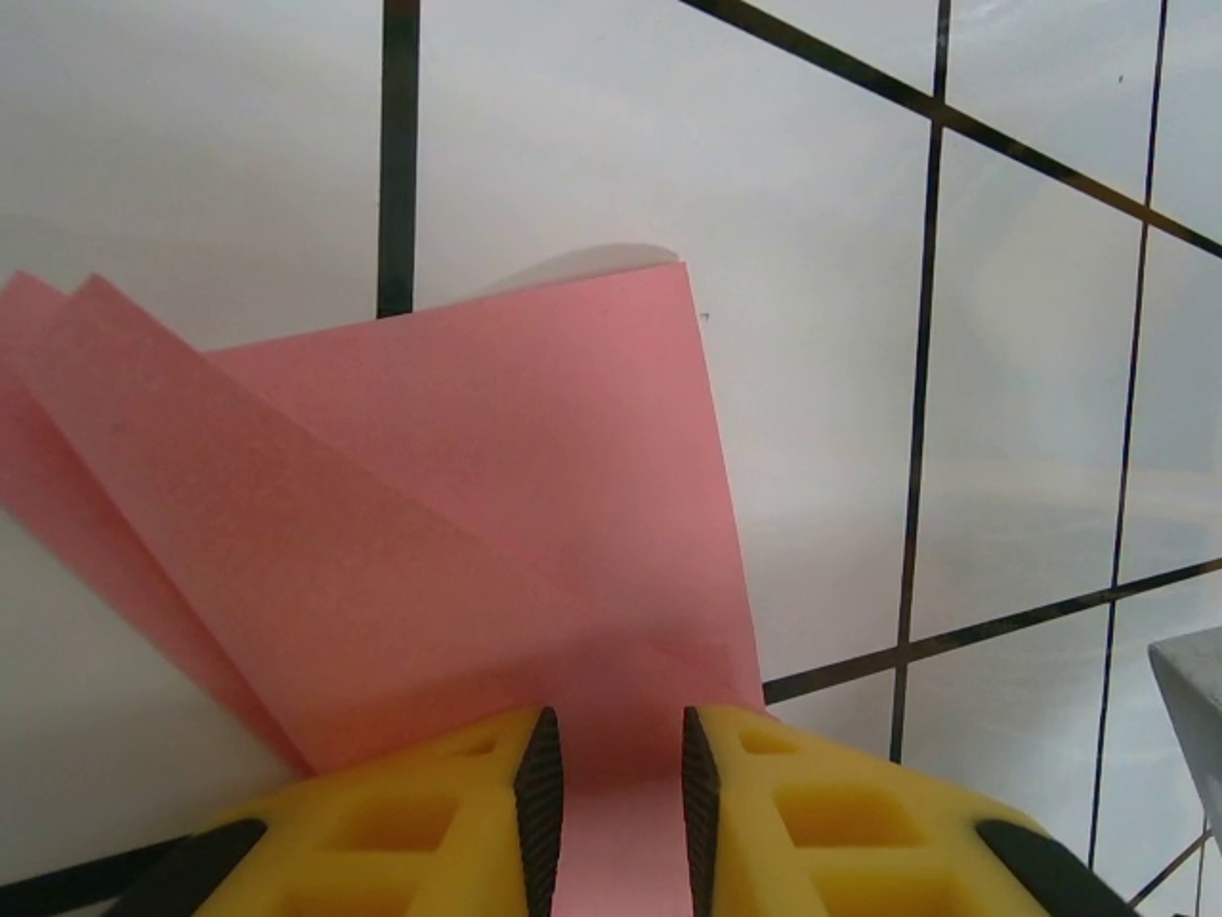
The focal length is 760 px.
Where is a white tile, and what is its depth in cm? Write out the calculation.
Location: (1037, 262)
Opposite edges: (1013, 613), (1042, 176)
Apparent size = √((1042 − 1013)² + (613 − 176)²) = 438 px
Real size ≈ 9.5 cm
Distance from the camera = focal length × real size / apparent size = 760 × 9.5 / 438 = 16.5 cm
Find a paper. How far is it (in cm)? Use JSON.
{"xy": [503, 459], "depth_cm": 8.8}
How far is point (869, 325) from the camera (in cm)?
12.8
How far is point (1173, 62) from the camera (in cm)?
19.7
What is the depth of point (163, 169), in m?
0.066
